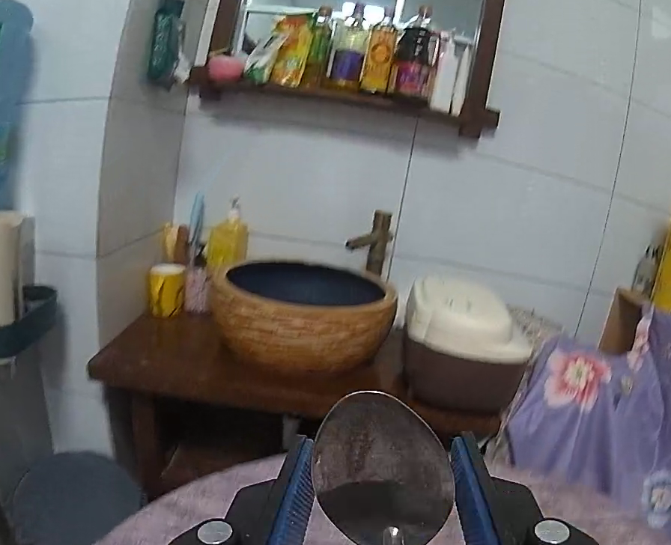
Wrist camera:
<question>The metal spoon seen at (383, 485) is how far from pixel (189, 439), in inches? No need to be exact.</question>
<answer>40 in</answer>
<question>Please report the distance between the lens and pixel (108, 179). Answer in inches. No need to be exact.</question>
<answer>31 in</answer>
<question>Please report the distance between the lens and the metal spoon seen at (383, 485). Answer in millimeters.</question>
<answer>104 mm</answer>
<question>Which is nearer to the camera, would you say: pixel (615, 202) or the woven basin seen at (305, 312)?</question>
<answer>the woven basin seen at (305, 312)</answer>
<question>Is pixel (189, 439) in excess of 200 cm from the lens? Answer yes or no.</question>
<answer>no</answer>
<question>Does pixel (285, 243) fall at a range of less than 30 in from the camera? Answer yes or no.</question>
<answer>no</answer>
